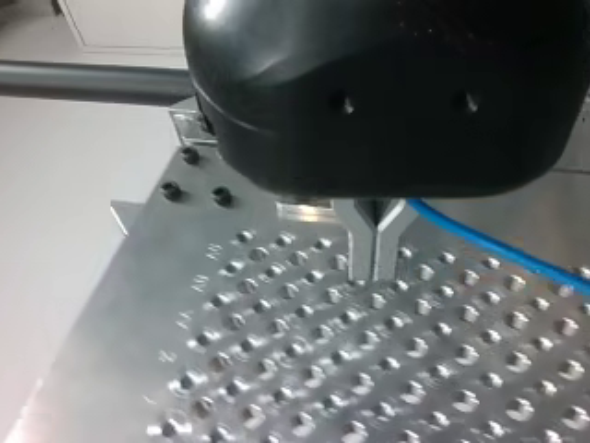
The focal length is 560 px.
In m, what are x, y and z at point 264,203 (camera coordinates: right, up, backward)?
(-0.016, 0.009, -0.299)

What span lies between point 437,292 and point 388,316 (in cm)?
2.6

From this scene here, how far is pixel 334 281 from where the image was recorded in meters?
0.257

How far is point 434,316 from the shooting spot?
0.781ft

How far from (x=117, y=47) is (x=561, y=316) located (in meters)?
1.801

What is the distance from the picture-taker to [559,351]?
21.9 cm

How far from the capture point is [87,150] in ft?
4.963

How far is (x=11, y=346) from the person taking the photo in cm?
113.3

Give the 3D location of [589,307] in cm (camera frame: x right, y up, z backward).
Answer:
(12.5, -3.6, -23.1)

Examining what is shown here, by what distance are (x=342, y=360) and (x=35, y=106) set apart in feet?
5.531

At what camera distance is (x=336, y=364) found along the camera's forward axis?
0.748 feet

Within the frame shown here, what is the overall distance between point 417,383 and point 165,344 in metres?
0.109

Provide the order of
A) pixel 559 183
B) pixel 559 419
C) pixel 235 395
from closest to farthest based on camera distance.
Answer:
pixel 559 419, pixel 235 395, pixel 559 183

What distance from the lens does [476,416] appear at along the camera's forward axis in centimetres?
20.5

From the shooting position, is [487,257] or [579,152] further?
[579,152]

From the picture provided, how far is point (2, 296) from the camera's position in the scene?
1.221m

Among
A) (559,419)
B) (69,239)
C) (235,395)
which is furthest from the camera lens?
(69,239)

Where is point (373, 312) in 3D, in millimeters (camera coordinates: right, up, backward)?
(34, -40, -243)

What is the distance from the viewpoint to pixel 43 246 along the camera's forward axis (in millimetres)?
1302

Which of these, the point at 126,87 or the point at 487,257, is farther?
the point at 126,87

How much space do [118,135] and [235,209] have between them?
4.366ft

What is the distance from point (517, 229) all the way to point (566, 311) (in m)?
0.049

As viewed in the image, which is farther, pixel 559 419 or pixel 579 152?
pixel 579 152
